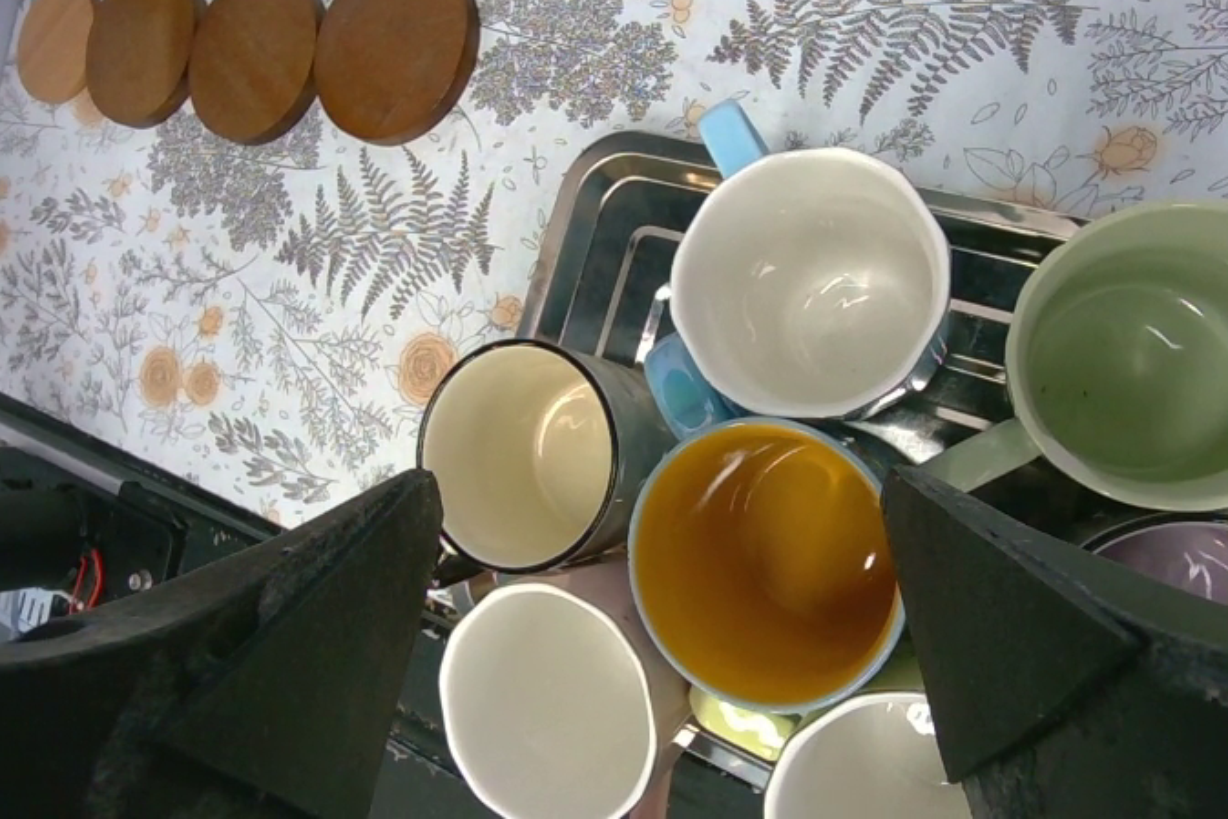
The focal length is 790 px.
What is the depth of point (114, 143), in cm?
54.2
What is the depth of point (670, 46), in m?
0.383
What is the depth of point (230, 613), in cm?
8.1
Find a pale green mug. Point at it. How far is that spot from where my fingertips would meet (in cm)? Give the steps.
Where the fingertips would meet: pixel (660, 487), depth ~ 14.9 cm
Pale green mug: pixel (1190, 343), depth ~ 28.6 cm
Forward = object depth - fingertip depth = 28.6 - 14.9 = 13.7 cm
Right of the fingertips ~ 19.3 cm
Down from the fingertips ~ -3.5 cm
Total distance = sqrt(forward**2 + right**2 + down**2) = sqrt(13.7**2 + 19.3**2 + (-3.5)**2) = 23.9 cm
